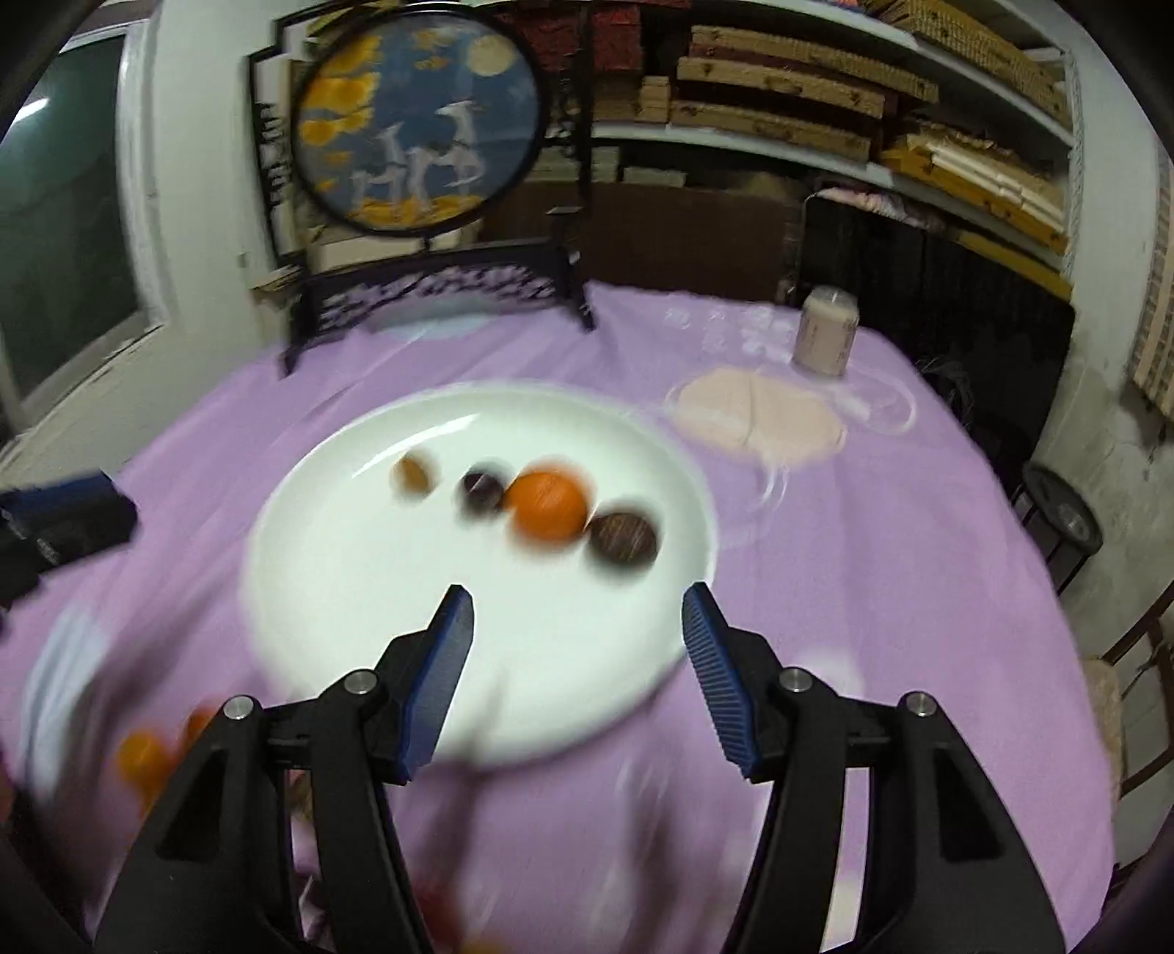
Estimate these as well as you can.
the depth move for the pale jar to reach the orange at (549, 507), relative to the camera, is closer
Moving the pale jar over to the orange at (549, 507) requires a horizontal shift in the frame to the left.
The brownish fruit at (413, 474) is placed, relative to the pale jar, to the left in this shot.
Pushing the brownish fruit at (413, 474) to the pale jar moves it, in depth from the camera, farther
